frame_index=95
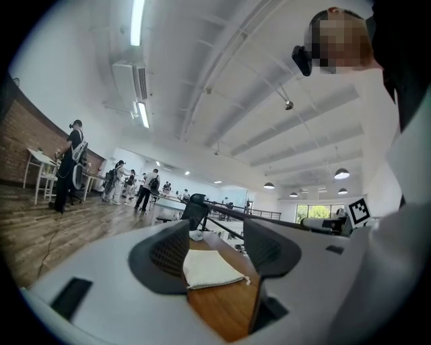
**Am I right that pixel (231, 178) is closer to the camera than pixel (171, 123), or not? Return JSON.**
{"value": false}

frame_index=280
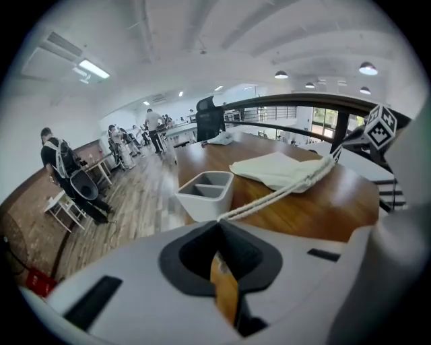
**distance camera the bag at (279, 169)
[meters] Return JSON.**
{"value_m": 0.29}

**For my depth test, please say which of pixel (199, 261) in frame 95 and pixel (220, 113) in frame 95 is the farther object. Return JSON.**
{"value": "pixel (220, 113) in frame 95"}

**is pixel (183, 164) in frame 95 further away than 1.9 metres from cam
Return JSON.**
{"value": true}

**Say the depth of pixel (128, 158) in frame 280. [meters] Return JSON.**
{"value_m": 2.80}

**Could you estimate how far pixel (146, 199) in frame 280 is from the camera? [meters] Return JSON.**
{"value_m": 1.41}

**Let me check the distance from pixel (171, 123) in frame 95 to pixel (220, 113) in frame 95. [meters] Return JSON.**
{"value_m": 1.87}

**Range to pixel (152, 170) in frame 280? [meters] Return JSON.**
{"value_m": 2.32}

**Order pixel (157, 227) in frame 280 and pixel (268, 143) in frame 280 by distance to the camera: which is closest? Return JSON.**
{"value": "pixel (268, 143) in frame 280"}

